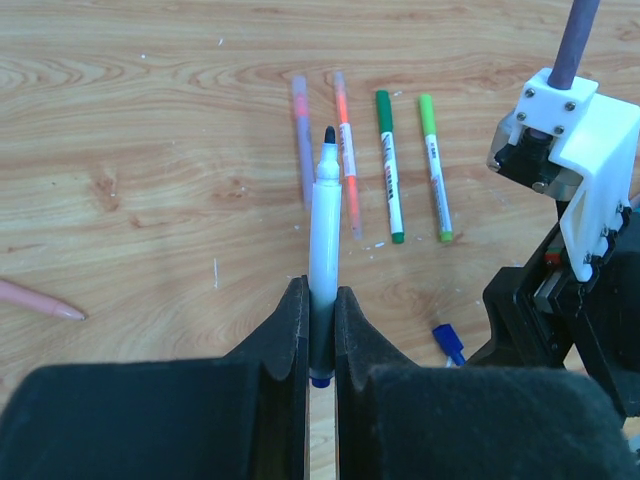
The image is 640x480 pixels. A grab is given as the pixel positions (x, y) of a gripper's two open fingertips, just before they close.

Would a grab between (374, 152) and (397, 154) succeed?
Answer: Yes

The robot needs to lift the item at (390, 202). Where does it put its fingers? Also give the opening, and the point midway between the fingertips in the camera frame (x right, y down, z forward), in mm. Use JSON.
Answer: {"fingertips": [[371, 165], [403, 167]], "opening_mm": 31, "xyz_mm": [54, -68, 343]}

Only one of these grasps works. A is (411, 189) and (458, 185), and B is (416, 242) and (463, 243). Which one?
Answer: A

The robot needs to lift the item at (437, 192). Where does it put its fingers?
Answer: [[416, 166], [446, 168]]

